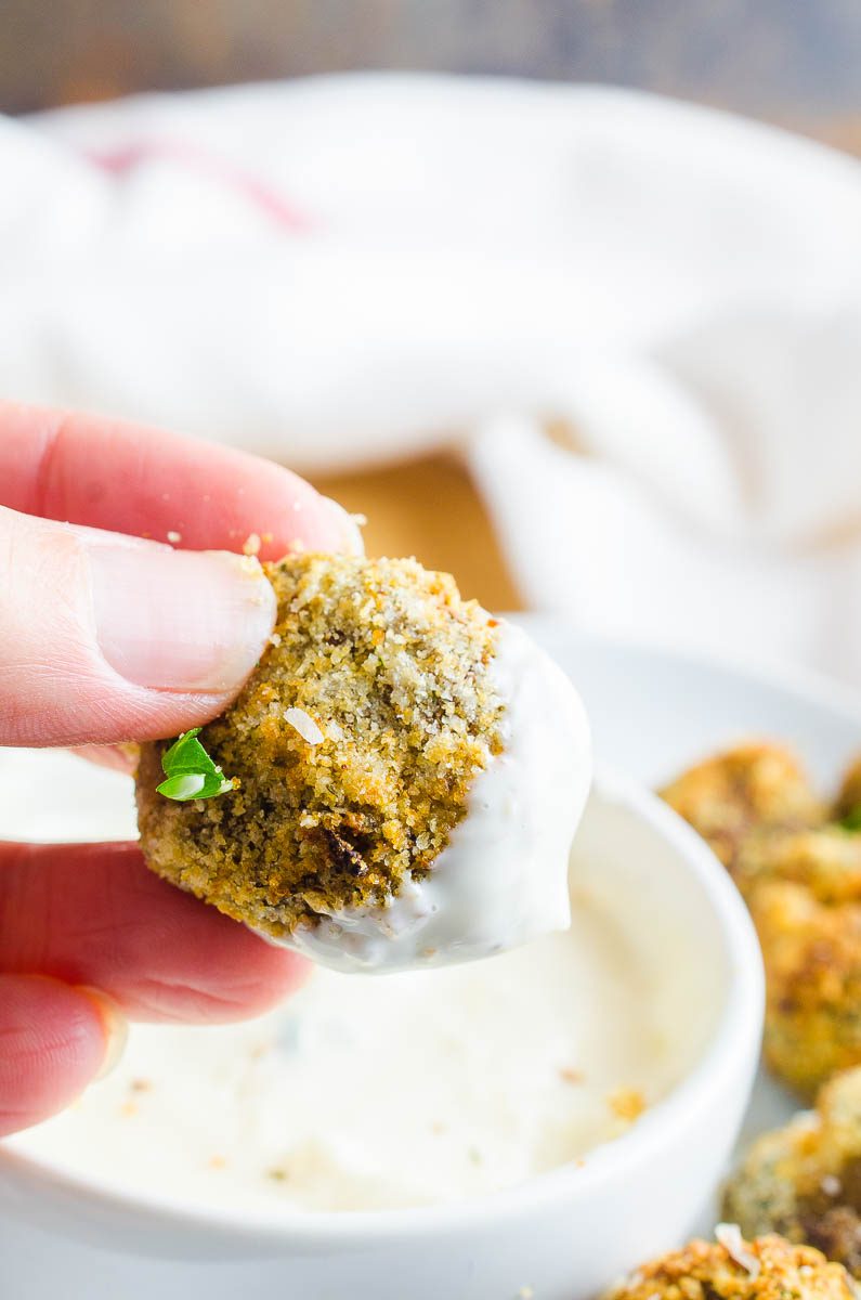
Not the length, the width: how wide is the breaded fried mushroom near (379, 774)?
Best guess: 38 millimeters.
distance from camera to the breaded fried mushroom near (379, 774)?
I'd estimate 178 millimeters.
